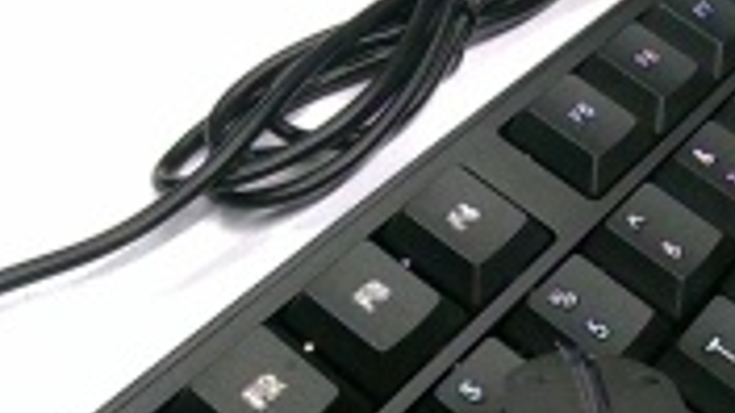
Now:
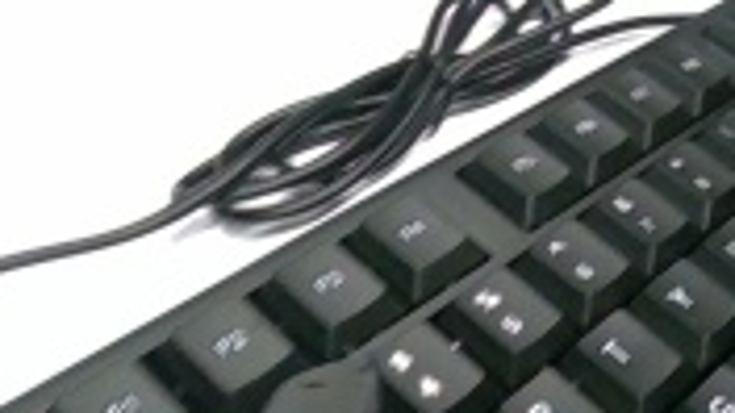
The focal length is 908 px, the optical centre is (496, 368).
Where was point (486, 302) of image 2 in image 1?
[563, 301]
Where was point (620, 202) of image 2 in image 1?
[701, 153]
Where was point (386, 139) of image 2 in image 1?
[407, 85]
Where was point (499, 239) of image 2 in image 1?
[564, 214]
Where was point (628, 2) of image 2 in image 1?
out of view
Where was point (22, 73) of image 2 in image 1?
out of view
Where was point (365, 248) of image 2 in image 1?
[404, 240]
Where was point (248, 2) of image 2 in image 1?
out of view
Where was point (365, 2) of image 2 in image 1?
out of view
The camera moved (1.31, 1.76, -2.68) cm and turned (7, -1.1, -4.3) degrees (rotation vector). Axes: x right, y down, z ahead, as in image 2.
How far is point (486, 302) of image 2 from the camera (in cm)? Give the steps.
Same point in image 1: (563, 301)
Lens distortion: small
Without the rotation = (563, 301) rotated by (-7, 1.1, 4.3) degrees = (581, 418)
Disparity in y = 418 - 302 = 116 px
Pixels from centre = 418 - 368 = 50 px
Depth = (focal length × move down - pixels from centre × move ahead) / disparity = (908 × 1.76 - 50 × (-2.68)) / 116 = (1598.08 - (-134)) / 116 = 1732.08 / 116 = 14.9 cm
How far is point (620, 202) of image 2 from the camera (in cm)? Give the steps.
Same point in image 1: (701, 153)
Lens distortion: small
Without the rotation = (701, 153) rotated by (-7, 1.1, 4.3) degrees = (726, 283)
Disparity in x = 726 - 620 = 106 px
Pixels from centre = 726 - 496 = 230 px
Depth = (focal length × move right - pixels from centre × move ahead) / disparity = (908 × 1.31 - 230 × (-2.68)) / 106 = (1189.48 - (-616.4)) / 106 = 1805.88 / 106 = 17.0 cm
